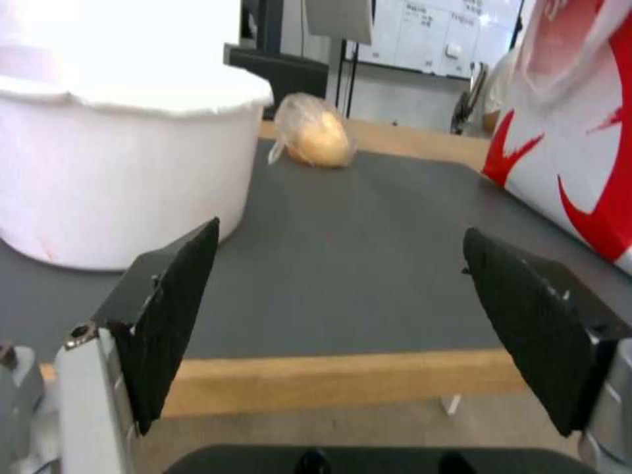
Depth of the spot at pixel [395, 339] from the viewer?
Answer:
8.7 inches.
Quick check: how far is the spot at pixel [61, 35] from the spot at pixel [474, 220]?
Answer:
32.6 inches.
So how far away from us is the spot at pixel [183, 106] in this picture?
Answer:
7.1 inches.
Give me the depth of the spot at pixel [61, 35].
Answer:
25.9 inches.
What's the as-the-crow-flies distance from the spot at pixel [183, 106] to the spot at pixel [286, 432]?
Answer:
41.9 inches.
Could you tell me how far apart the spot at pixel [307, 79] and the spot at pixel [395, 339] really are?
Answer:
20.6 inches.
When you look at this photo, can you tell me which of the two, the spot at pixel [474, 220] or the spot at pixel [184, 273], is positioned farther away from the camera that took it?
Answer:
The spot at pixel [474, 220].
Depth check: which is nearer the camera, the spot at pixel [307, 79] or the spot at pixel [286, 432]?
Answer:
The spot at pixel [307, 79].
